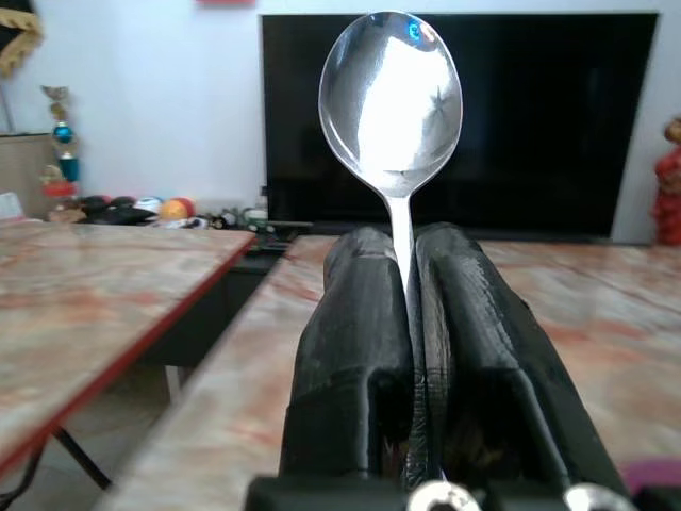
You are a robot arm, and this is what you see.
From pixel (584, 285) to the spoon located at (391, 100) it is 670 mm.
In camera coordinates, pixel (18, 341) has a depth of 495 mm.
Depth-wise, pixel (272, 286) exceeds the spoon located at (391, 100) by 538 mm.
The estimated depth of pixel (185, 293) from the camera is 629 mm.
